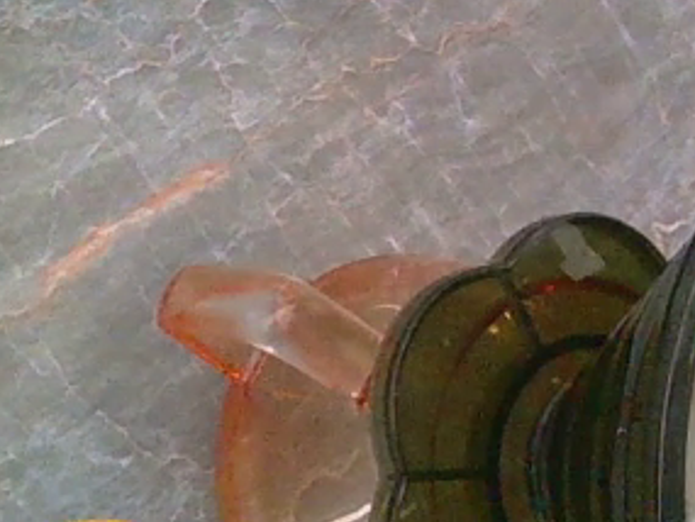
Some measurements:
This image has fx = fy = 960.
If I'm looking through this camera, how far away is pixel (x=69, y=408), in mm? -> 233 mm
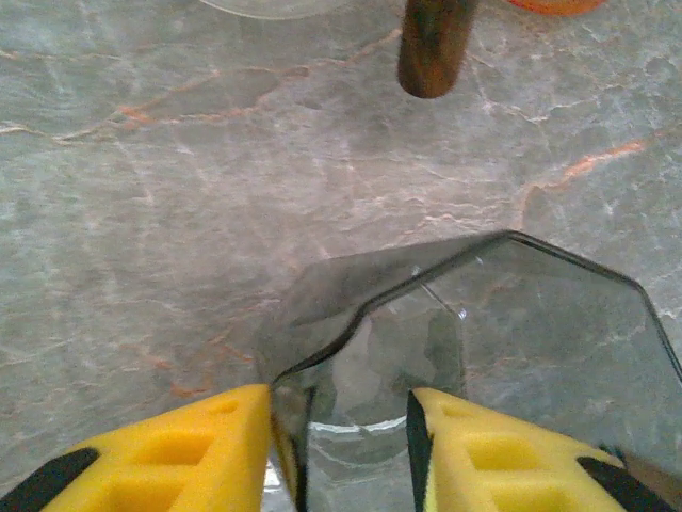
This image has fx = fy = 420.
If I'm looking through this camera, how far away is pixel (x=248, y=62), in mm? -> 166 mm
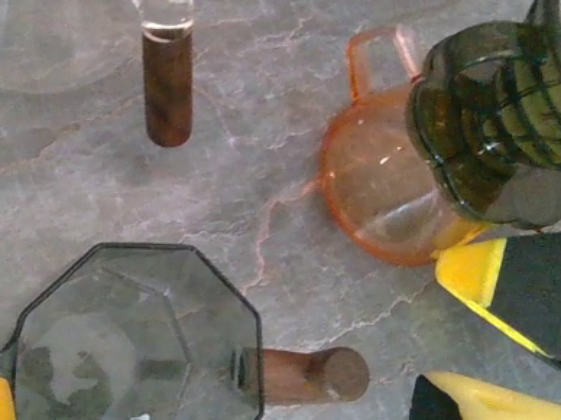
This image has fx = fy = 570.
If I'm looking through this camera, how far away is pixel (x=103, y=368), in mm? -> 168 mm
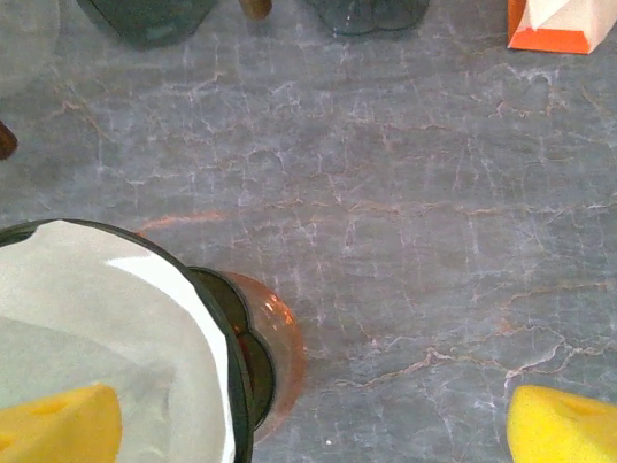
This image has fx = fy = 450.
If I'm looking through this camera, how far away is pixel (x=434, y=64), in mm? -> 296 mm
